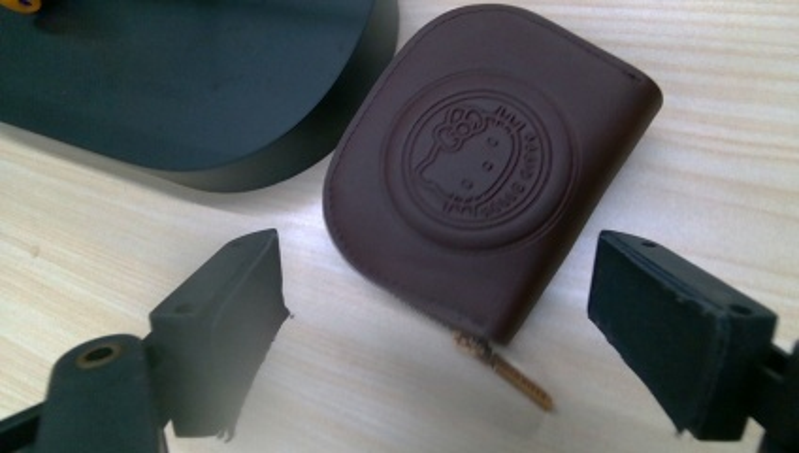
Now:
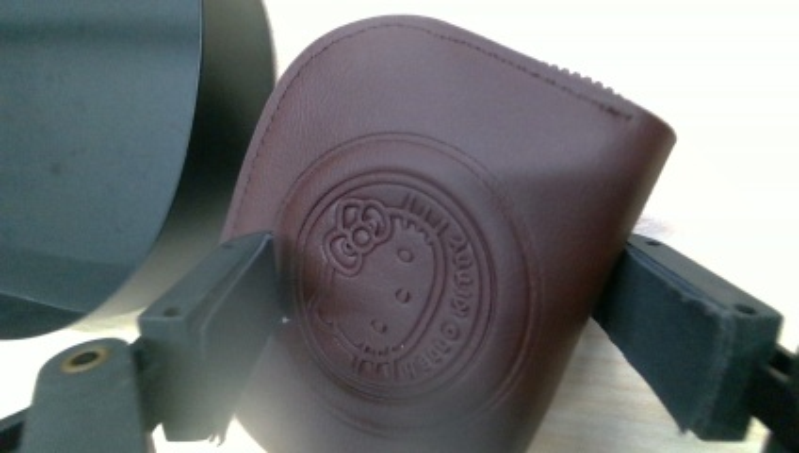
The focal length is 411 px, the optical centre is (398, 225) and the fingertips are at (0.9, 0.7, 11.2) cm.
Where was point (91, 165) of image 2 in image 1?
[245, 87]
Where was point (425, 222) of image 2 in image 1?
[510, 123]
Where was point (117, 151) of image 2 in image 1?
[269, 80]
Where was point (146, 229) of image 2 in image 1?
[275, 132]
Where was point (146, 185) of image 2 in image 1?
[285, 105]
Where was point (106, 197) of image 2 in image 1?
[251, 108]
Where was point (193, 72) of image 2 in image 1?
[353, 38]
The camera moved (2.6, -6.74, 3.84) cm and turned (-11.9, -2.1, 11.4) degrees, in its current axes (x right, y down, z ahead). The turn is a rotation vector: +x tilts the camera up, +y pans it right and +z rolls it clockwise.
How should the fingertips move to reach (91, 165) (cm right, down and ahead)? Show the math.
Same point in image 1: (245, 87)
Lens distortion: small
With the camera's turn undone = (245, 87) rotated by (11.9, 2.1, -11.4) degrees = (214, 23)
Parallax in y = 23 - 165 = -142 px
Pixels from centre = 23 - 225 = -202 px
Depth = (focal length · move down - pixels from centre · move ahead) / parallax = (411 · (-6.74) - (-202) · 3.84) / (-142) = (-2770.14 - (-775.68)) / (-142) = -1994.46 / (-142) = 14.0 cm
Right of the camera ≈ -10.6 cm
Down from the camera ≈ -2.1 cm
Offset = (right, down, depth) - fingertips = (-10.6, -2.1, 14.0) - (0.9, 0.7, 11.2) = (-11.5, -2.8, 2.8) cm
Between the fingers? no
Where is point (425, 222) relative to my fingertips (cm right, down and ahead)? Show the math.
Same point in image 1: (510, 123)
Lens distortion: small
With the camera's turn undone = (510, 123) rotated by (11.9, 2.1, -11.4) degrees = (503, 0)
Parallax in y = 0 - 222 = -222 px
Pixels from centre = 0 - 225 = -225 px
Depth = (focal length · move down - pixels from centre · move ahead) / parallax = (411 · (-6.74) - (-225) · 3.84) / (-222) = (-2770.14 - (-864)) / (-222) = -1906.14 / (-222) = 8.6 cm
Right of the camera = (x - centre x) · depth / focal length = (425 - 398) · 8.6 / 411 = 0.6 cm
Down from the camera = (y - centre y) · depth / focal length = (222 - 225) · 8.6 / 411 = -0.1 cm
Offset = (right, down, depth) - fingertips = (0.6, -0.1, 8.6) - (0.9, 0.7, 11.2) = (-0.3, -0.8, -2.6) cm
Between the fingers? maybe
